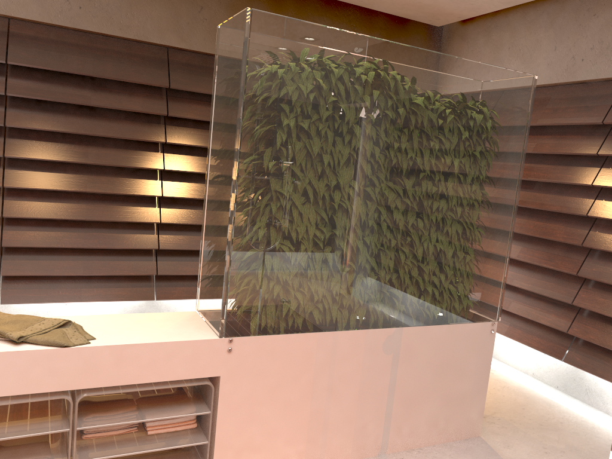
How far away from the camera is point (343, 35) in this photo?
2.02 m

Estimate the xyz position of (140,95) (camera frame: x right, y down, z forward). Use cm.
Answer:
(-114, -92, 363)

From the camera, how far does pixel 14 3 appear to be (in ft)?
10.7

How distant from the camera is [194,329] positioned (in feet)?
6.81

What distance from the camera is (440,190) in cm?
235

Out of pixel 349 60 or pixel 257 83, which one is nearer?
pixel 257 83

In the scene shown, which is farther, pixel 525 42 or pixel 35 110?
pixel 525 42

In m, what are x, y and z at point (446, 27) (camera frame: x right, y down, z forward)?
(1.23, -1.76, 4.62)

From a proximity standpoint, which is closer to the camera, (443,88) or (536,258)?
(443,88)

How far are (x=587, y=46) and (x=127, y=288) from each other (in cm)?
350

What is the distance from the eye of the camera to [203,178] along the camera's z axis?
12.9 ft

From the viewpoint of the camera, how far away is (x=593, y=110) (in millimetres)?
3327

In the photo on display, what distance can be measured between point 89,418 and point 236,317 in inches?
24.5

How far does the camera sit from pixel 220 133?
2061mm

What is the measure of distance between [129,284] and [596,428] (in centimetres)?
309

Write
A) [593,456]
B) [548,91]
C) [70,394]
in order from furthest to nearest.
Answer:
1. [548,91]
2. [593,456]
3. [70,394]

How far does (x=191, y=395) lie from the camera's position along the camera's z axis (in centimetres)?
215

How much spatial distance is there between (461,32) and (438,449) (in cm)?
339

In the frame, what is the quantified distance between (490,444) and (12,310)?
10.2 ft

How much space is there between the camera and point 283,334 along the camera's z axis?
6.94 feet

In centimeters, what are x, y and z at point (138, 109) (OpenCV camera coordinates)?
(-113, -82, 359)

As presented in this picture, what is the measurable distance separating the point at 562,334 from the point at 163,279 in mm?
2802

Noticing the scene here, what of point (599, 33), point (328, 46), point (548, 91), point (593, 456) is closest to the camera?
point (328, 46)
